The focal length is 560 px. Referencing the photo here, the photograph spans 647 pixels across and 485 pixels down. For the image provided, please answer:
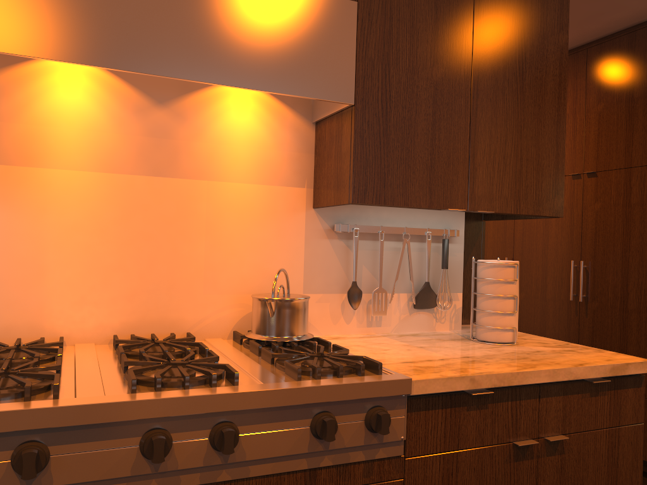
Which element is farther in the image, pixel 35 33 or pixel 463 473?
pixel 463 473

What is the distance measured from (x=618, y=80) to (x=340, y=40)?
2.38m

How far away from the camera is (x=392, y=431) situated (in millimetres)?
1380

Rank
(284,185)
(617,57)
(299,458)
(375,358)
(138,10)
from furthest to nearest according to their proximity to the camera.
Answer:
1. (617,57)
2. (284,185)
3. (375,358)
4. (138,10)
5. (299,458)

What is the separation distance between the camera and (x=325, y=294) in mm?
2026

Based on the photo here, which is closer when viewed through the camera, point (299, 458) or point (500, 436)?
point (299, 458)

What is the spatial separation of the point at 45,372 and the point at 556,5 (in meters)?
2.05

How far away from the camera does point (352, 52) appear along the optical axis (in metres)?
1.72

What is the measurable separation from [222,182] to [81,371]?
0.77 metres

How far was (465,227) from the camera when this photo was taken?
2.44 m

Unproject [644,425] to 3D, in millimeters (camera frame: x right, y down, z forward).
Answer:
(1785, 1016, 3113)

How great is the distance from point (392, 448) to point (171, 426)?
55cm

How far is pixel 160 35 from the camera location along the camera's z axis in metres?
1.49

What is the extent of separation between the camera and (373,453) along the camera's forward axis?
137 centimetres

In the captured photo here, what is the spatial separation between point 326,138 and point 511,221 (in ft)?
8.54

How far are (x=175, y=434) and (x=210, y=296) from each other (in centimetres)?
73

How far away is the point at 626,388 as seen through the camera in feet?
5.69

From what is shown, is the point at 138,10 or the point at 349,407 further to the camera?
the point at 138,10

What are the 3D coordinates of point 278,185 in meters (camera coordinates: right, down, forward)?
(-0.16, -0.20, 1.95)

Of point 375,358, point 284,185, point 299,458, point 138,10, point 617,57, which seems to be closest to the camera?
point 299,458

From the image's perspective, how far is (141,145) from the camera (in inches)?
69.4

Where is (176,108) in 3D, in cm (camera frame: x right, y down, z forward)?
(-47, -43, 181)

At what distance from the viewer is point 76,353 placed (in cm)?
155
